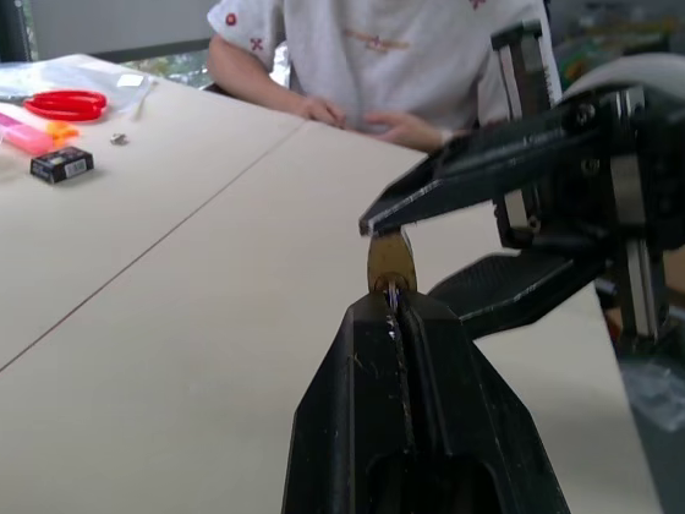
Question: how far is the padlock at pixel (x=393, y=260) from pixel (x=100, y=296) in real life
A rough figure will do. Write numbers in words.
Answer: Eleven inches.

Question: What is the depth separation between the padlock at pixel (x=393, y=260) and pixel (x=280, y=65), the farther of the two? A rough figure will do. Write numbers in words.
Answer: Twenty-nine inches.

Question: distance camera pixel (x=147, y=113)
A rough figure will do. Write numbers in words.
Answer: Twenty-two inches.

